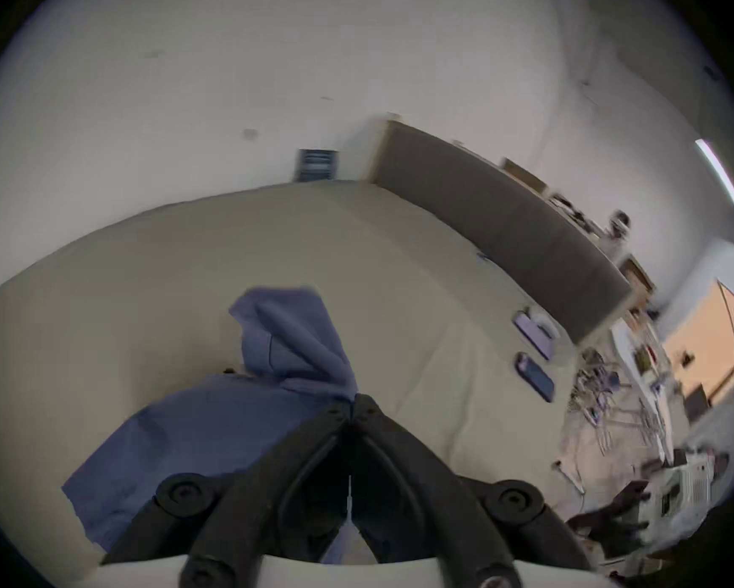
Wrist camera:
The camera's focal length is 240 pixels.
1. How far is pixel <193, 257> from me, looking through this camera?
0.411 m
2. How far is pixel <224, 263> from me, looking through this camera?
0.428 m
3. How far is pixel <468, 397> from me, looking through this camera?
0.391 m
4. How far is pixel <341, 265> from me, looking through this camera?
0.533 m
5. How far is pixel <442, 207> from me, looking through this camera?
0.819 m
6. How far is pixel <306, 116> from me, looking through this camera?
0.678 m
